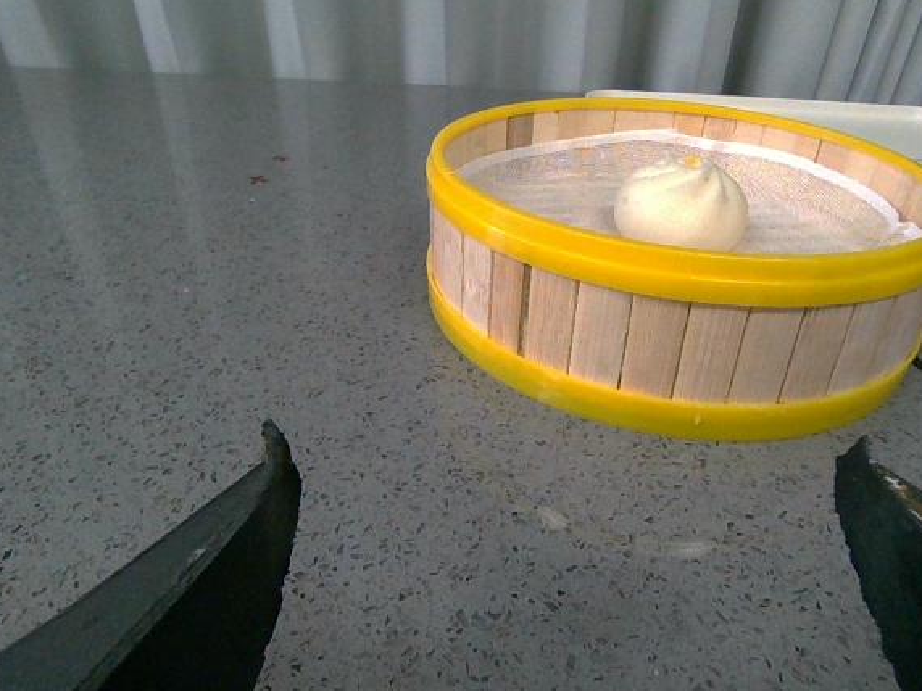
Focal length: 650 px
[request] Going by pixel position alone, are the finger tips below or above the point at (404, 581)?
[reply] above
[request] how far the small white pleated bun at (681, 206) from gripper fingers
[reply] 18.6 cm
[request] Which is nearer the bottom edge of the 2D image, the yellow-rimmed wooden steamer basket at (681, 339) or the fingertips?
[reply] the fingertips
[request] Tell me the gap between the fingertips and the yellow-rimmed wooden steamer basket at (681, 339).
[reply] 10.9 cm
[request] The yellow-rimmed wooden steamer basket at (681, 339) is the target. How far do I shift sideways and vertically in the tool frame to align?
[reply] 4.6 cm to the right, then 3.0 cm down
